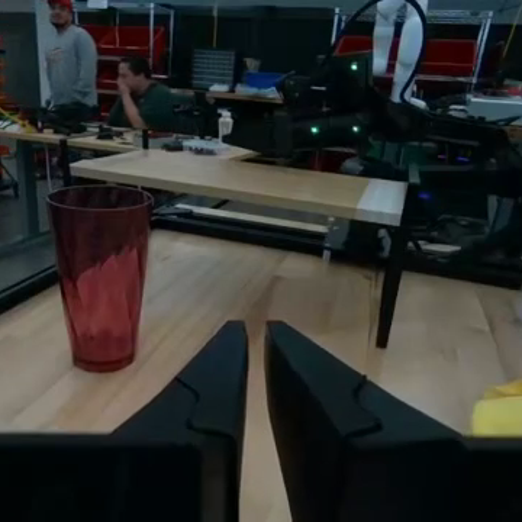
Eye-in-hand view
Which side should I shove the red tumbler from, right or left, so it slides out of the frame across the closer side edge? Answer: right
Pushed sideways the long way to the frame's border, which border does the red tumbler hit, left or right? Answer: right
